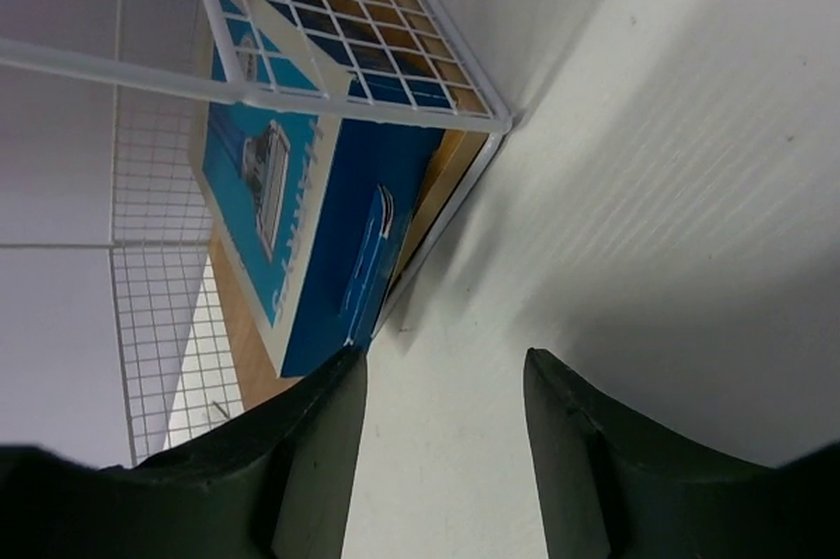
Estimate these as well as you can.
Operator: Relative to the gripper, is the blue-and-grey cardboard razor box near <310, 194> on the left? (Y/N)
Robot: Y
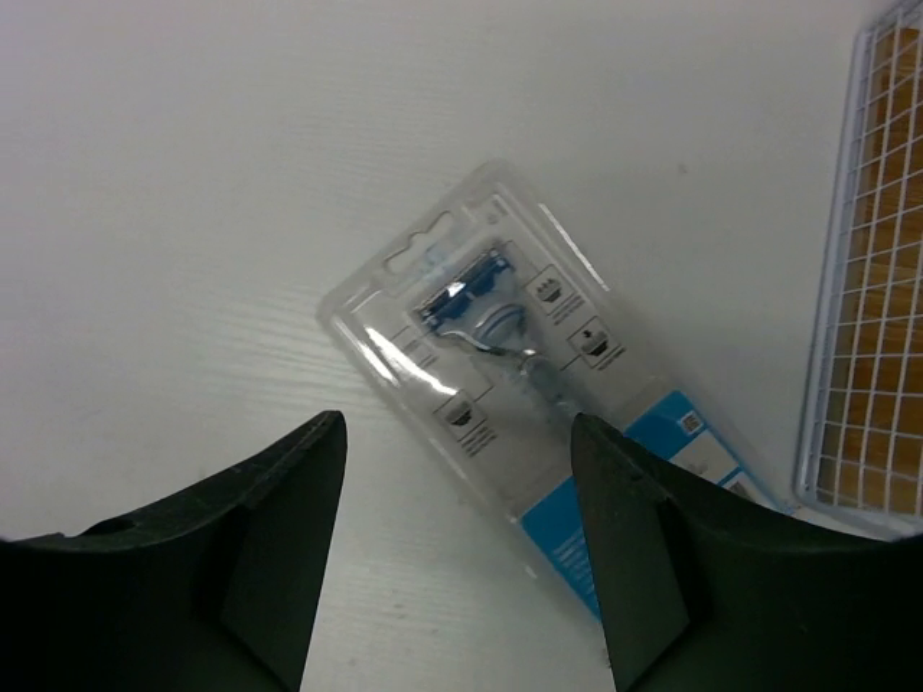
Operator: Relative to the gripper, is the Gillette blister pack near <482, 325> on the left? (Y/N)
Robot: N
